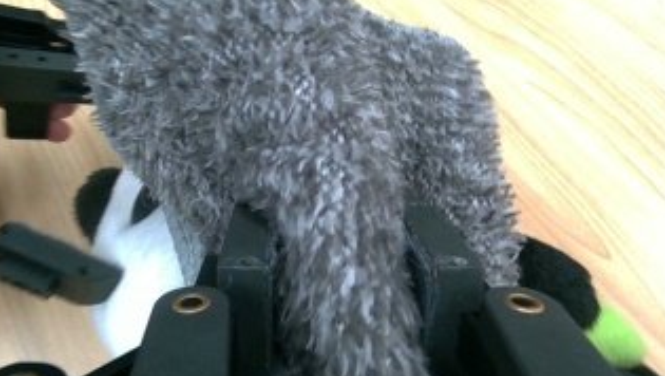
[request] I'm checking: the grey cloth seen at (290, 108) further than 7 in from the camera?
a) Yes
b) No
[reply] b) No
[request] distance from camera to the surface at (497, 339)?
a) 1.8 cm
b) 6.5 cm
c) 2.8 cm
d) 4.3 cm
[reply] b) 6.5 cm
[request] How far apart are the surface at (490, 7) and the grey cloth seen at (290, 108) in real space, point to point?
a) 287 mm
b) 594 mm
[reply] a) 287 mm
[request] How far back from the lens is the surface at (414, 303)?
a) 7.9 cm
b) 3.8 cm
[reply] a) 7.9 cm
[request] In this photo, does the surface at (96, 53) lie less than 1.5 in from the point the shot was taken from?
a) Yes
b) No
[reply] b) No
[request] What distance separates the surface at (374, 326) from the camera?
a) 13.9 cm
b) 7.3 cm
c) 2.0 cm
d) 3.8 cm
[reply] b) 7.3 cm
